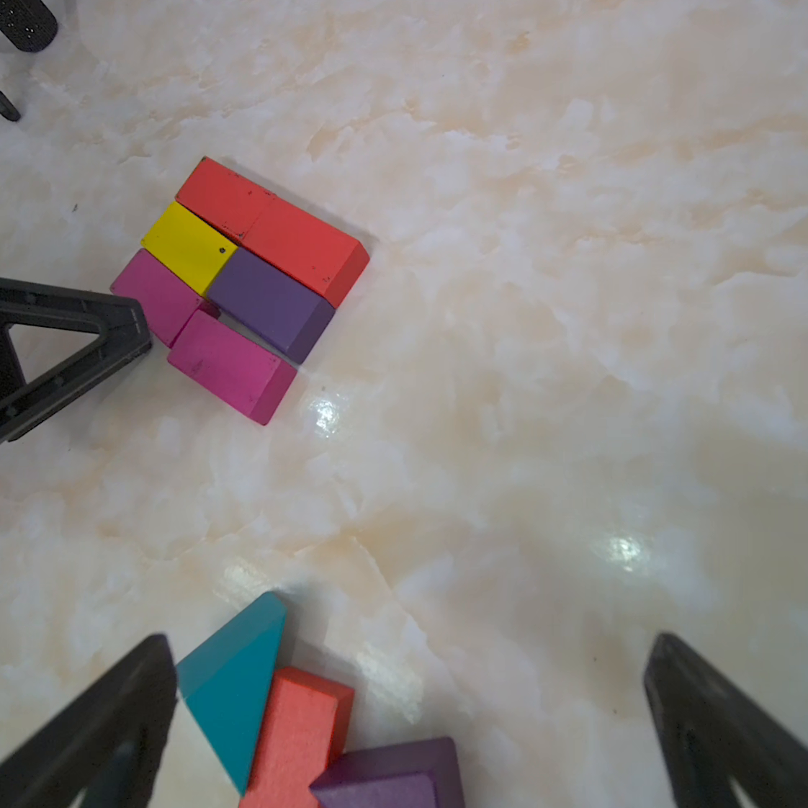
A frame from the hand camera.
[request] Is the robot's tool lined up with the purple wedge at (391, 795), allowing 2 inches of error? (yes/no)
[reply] No.
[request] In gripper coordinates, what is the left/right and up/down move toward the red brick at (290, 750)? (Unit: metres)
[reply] Left by 0.042 metres; down by 0.090 metres.
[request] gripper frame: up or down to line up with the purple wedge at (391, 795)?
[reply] Down.
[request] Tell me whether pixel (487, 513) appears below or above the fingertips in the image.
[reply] Above.
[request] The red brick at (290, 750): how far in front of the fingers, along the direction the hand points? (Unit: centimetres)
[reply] 3.5 centimetres.
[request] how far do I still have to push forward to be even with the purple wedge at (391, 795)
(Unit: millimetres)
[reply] 15 millimetres.
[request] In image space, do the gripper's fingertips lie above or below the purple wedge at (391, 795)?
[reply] Above.
